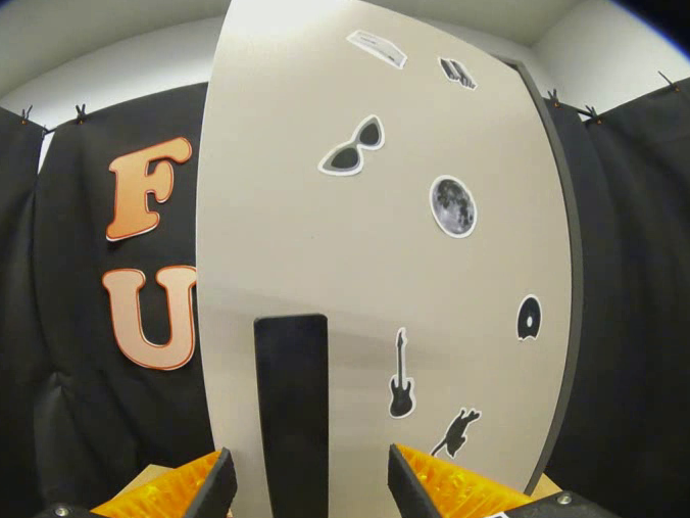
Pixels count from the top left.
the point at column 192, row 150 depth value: 70 cm.
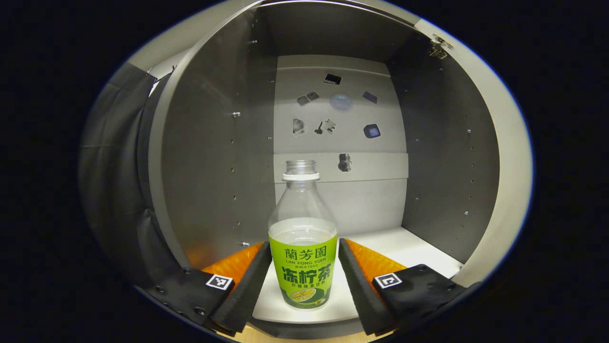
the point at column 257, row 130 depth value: 24 cm.
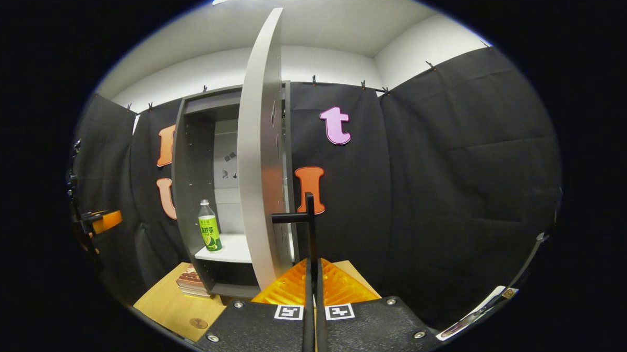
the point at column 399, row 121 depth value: 95 cm.
